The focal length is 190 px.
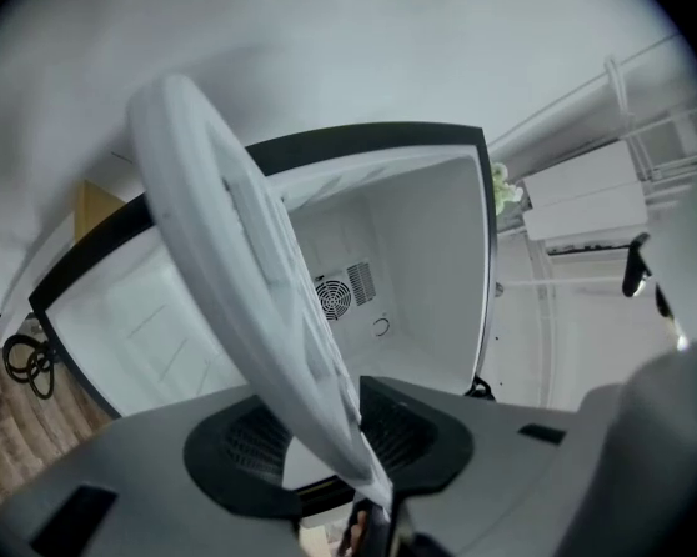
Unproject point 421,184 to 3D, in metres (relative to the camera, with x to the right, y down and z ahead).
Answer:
(0.096, -0.123, 0.226)

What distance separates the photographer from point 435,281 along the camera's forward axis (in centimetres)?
28.6

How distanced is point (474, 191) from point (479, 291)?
0.406ft

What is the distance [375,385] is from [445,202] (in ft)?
0.72

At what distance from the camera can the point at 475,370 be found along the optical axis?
10.67 inches

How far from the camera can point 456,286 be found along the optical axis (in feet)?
0.83

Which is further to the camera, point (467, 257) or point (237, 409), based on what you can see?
point (467, 257)

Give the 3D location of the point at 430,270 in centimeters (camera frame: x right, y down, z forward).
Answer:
(12.8, -1.3, 28.4)

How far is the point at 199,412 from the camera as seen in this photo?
4.6 cm

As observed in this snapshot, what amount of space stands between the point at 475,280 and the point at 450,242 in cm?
5.8

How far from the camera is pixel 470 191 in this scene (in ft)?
0.58

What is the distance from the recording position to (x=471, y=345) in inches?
10.29

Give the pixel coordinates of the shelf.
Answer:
(250, 254)

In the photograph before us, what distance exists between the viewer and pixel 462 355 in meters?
0.28

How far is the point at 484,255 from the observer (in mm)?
198

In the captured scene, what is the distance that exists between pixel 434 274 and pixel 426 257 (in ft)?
0.09
